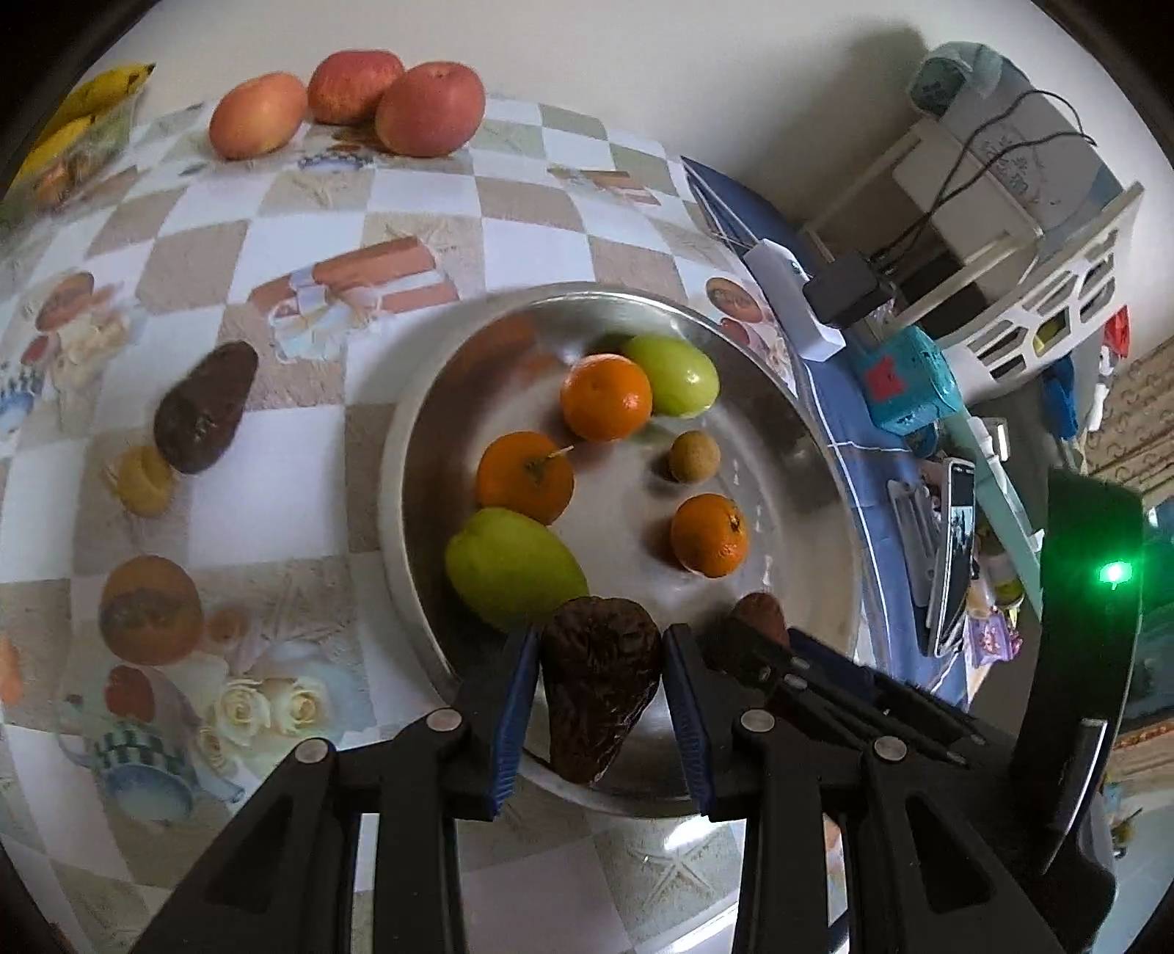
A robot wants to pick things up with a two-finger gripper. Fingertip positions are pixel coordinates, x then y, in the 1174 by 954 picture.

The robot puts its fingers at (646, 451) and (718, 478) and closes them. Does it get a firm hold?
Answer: Yes

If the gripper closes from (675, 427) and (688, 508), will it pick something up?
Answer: No

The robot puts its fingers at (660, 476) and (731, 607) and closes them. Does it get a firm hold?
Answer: Yes

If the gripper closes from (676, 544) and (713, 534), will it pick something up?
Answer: No

